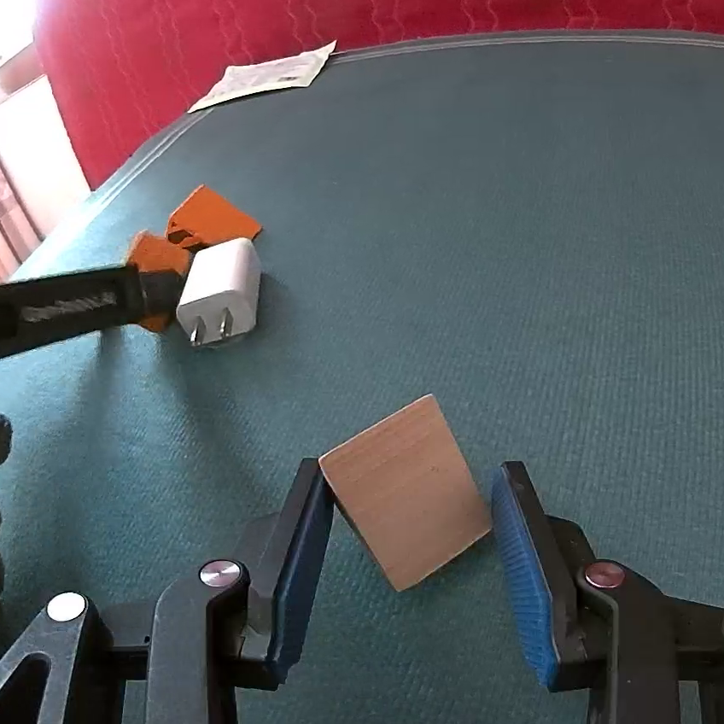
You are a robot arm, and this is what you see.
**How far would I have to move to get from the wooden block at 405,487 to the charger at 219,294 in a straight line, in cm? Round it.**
12 cm

